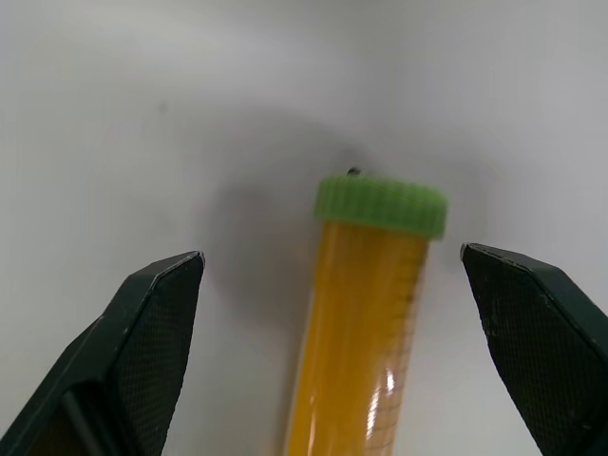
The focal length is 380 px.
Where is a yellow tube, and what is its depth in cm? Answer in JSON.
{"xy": [345, 413], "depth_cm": 9.6}
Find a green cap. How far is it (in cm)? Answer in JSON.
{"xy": [359, 199], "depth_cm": 9.3}
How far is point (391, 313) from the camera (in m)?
0.095
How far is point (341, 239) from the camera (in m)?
0.095
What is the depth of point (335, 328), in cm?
9.6
